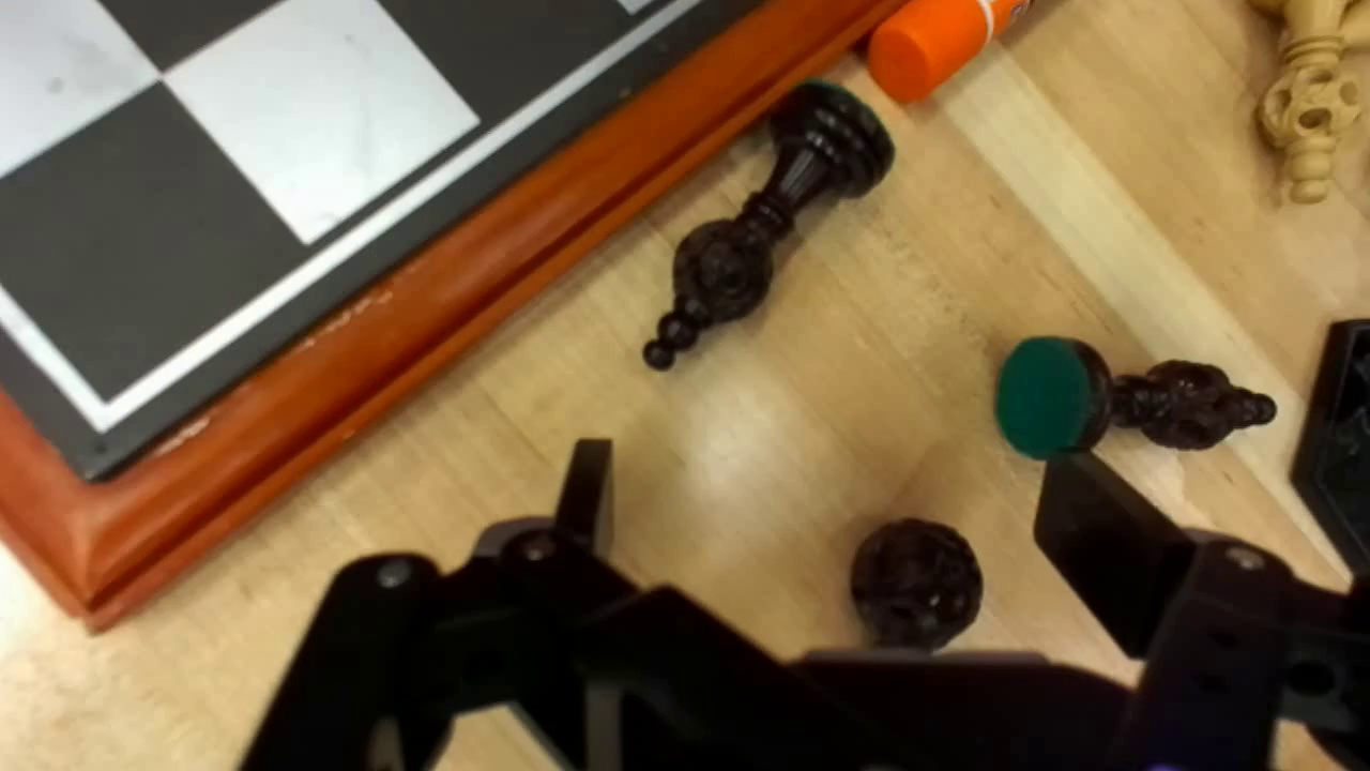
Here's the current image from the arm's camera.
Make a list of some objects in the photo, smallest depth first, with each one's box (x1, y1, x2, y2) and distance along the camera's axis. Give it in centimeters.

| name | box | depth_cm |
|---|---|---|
| chess board | [0, 0, 903, 630] | 13.6 |
| chess board | [0, 0, 760, 479] | 14.2 |
| dark brown chess piece | [851, 519, 984, 652] | 16.2 |
| dark brown chess piece | [643, 81, 895, 371] | 16.3 |
| dark brown chess piece | [996, 337, 1277, 459] | 17.1 |
| orange marker | [868, 0, 1035, 102] | 17.7 |
| light wooden chess piece | [1249, 0, 1361, 203] | 19.8 |

